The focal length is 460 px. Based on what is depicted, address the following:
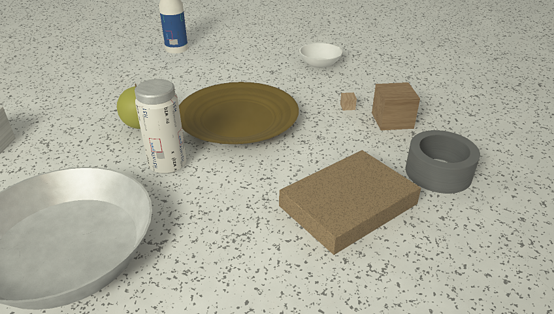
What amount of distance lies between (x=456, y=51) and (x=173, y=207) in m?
0.825

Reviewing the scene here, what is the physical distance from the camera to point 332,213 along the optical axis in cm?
62.3

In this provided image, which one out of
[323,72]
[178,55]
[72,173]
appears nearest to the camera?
[72,173]

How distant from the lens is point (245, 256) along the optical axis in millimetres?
605

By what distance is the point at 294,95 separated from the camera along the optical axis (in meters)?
0.960

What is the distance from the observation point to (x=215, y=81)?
3.317 feet

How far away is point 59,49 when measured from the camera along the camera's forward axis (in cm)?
115.4

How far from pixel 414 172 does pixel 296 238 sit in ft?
0.738

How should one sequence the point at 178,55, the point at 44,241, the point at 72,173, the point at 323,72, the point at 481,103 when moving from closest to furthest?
1. the point at 44,241
2. the point at 72,173
3. the point at 481,103
4. the point at 323,72
5. the point at 178,55

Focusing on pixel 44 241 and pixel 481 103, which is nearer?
pixel 44 241

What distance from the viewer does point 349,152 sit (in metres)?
0.793

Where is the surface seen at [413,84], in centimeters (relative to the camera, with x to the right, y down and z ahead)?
(29.6, -15.8, 100.0)

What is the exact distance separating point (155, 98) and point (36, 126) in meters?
0.341

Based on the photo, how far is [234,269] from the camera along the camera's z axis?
1.926ft

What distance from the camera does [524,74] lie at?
103.8 centimetres

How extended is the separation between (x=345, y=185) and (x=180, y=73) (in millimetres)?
540

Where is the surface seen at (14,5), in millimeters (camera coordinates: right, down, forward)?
(-811, -468, 1430)

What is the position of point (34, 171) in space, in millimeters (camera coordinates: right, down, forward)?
(-394, 24, 751)

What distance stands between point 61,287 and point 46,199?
16.8 cm

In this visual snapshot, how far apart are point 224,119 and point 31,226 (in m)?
0.374

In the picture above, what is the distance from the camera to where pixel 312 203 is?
64.0 centimetres

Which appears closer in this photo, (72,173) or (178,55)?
(72,173)
